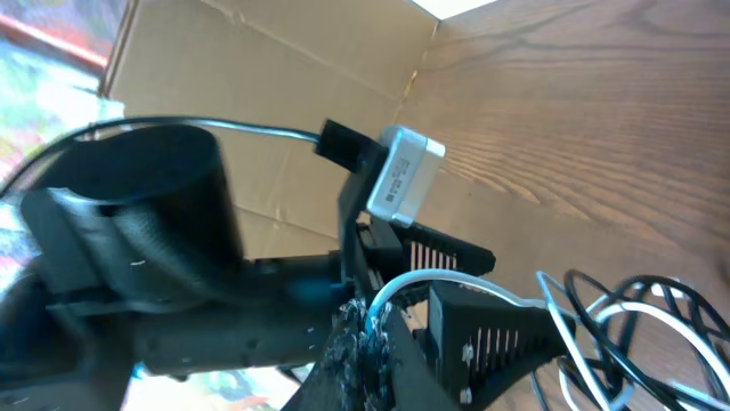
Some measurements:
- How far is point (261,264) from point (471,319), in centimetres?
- 10.8 cm.
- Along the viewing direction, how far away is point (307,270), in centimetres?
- 19.0 cm.
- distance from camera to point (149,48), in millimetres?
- 731 mm.
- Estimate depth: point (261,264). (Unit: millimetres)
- 194 mm.
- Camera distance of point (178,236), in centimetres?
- 13.6 cm.
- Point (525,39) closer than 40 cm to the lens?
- No.
